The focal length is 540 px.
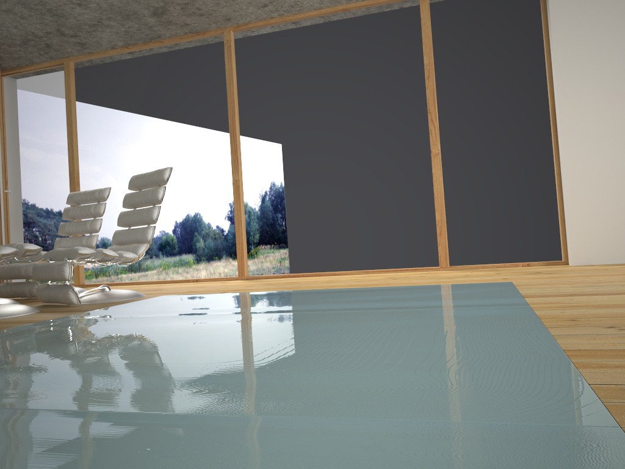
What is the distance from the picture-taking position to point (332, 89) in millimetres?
4960

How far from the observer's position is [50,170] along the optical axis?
20165 mm

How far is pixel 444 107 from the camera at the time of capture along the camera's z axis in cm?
467

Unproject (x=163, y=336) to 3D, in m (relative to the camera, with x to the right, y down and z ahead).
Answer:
(-0.58, 0.46, 2.09)

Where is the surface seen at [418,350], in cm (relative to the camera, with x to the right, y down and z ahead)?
(30, 37, 154)

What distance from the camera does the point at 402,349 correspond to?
1.56 metres

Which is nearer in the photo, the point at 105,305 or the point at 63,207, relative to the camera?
the point at 105,305

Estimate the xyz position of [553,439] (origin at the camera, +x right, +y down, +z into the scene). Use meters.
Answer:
(0.37, 0.34, 0.83)

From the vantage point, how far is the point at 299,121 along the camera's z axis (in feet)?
16.5

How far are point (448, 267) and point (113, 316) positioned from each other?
2813mm

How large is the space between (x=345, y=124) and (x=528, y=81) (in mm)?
1578

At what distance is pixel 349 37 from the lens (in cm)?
492

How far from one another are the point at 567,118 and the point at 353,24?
6.62 feet

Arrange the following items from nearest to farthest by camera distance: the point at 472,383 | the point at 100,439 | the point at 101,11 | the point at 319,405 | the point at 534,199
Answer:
the point at 100,439 < the point at 319,405 < the point at 472,383 < the point at 534,199 < the point at 101,11

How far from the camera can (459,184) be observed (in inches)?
182

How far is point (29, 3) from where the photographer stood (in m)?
4.50

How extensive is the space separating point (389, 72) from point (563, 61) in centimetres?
141

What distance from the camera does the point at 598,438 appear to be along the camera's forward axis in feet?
2.70

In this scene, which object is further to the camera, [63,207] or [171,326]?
[63,207]

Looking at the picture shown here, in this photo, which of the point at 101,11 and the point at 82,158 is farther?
the point at 82,158

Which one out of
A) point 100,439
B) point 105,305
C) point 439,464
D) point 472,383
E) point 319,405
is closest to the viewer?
point 439,464

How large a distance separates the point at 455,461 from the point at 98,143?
5.59 meters

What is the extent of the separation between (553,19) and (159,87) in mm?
3665
